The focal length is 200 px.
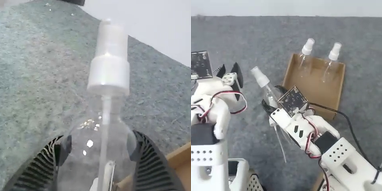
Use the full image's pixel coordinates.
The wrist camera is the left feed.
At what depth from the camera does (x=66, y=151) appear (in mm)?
109

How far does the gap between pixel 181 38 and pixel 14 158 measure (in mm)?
394

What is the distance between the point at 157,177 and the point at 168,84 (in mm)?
330

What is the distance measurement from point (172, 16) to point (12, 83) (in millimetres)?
345

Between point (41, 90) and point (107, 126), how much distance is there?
0.23 meters

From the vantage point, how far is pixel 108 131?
0.11 meters

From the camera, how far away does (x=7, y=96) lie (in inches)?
12.10

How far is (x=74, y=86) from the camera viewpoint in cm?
33.2

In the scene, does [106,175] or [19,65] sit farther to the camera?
[19,65]

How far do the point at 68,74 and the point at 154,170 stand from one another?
0.924ft

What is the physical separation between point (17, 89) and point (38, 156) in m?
0.24

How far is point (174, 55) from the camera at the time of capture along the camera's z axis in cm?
45.9

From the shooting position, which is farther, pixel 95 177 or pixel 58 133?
pixel 58 133

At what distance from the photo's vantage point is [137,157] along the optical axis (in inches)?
4.14

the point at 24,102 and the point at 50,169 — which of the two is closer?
the point at 50,169

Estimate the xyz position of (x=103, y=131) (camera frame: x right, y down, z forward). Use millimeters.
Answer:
(4, 19, 106)

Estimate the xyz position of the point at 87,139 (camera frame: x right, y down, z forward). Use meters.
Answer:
(-0.004, 0.023, 0.108)

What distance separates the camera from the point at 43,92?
0.32 m

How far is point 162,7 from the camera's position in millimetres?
429

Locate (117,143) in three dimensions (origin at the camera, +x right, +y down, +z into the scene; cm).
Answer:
(1.2, 2.5, 10.7)

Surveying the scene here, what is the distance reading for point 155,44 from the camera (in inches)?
18.74
